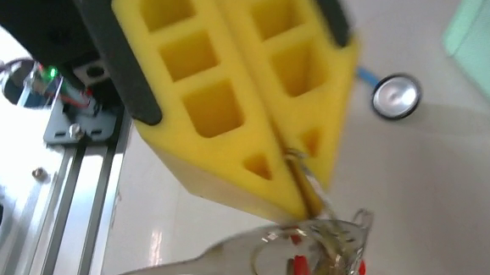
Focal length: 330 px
Q: For my lab report, what is the width of the round metal disc located at (398, 93)? A rough figure will do.
A: 4 centimetres
Q: Depth of the round metal disc located at (398, 93) from the viewer? A rough figure will do.
A: 32 centimetres
